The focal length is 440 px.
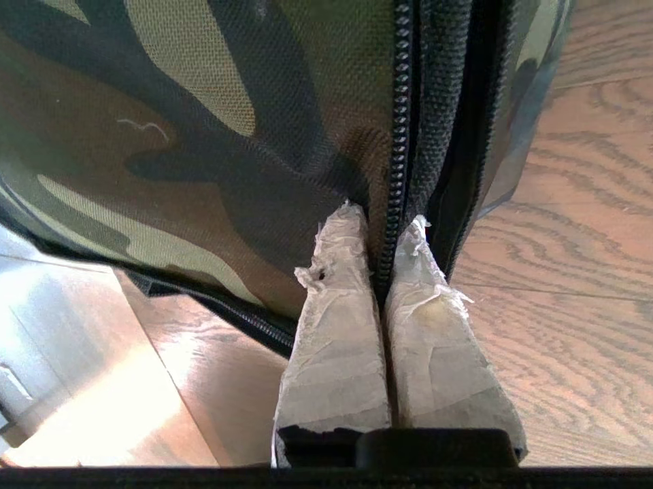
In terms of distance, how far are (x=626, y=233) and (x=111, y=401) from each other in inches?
39.73

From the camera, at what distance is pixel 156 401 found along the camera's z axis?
0.798 metres

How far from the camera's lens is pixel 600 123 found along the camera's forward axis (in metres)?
0.225

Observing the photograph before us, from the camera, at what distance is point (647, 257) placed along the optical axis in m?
0.241

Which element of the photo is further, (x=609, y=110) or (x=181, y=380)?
(x=181, y=380)

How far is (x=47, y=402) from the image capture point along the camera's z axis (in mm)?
1318

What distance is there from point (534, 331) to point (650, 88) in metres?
0.166

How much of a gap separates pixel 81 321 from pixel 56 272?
0.353ft

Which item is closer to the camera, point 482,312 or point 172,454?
point 482,312

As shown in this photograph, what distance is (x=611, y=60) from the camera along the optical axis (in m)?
0.210

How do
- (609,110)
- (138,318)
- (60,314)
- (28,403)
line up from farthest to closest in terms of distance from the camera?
1. (28,403)
2. (60,314)
3. (138,318)
4. (609,110)

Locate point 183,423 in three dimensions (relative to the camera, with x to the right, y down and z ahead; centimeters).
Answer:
(-25.3, 31.6, 78.0)

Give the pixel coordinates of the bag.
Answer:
(189, 115)

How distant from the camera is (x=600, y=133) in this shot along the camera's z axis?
22.6cm

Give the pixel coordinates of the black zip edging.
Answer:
(402, 102)

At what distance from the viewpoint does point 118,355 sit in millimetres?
780

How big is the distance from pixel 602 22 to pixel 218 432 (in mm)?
715

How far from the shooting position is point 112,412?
989 mm

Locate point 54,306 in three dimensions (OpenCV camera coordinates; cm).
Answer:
(-52.0, 11.9, 84.8)
